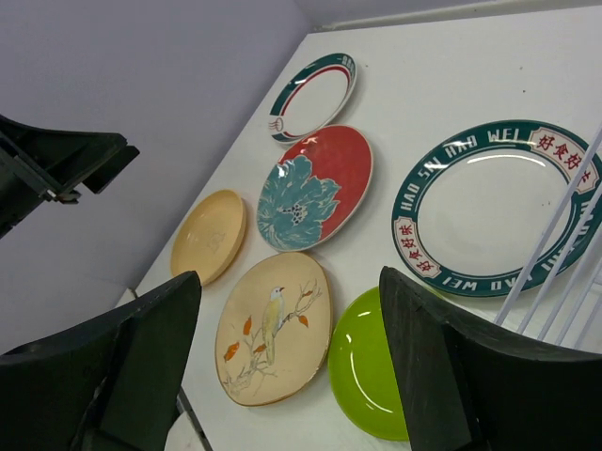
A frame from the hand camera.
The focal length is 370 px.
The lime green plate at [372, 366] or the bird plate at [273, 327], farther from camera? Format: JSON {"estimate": "bird plate"}
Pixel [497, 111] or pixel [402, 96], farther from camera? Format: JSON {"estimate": "pixel [402, 96]"}
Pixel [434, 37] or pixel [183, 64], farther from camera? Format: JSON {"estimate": "pixel [183, 64]"}
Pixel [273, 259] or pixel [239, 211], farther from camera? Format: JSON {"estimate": "pixel [239, 211]"}
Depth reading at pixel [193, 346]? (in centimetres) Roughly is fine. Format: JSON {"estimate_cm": 60}
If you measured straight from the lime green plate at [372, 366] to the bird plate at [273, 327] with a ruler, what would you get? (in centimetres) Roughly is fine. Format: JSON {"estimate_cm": 16}
